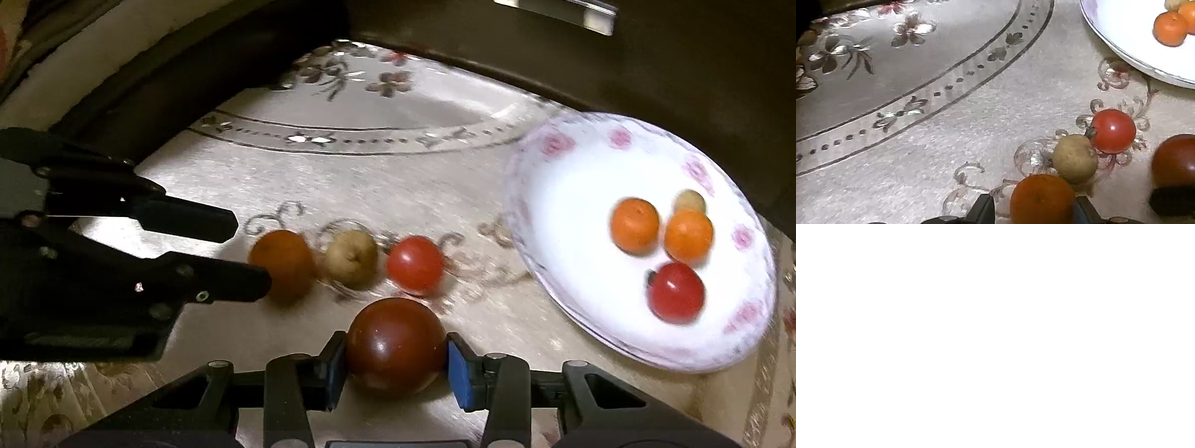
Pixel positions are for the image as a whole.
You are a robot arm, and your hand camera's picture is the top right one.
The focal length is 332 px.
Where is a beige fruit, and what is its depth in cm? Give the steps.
Pixel: (1075, 159)
Opposite edges: (1057, 142), (1094, 175)
Span in pixels = √((1094 - 1057)² + (175 - 142)²) = 50 px
Actual span ≈ 2.9 cm
Depth = focal length × actual span / span in pixels = 332 × 2.9 / 50 = 19.3 cm
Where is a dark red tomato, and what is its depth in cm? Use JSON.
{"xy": [1185, 161], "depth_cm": 15.9}
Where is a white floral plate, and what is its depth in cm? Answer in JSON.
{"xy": [1124, 5], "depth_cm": 29.6}
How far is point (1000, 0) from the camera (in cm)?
30.5
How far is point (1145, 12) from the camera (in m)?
0.296
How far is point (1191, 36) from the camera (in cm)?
27.9
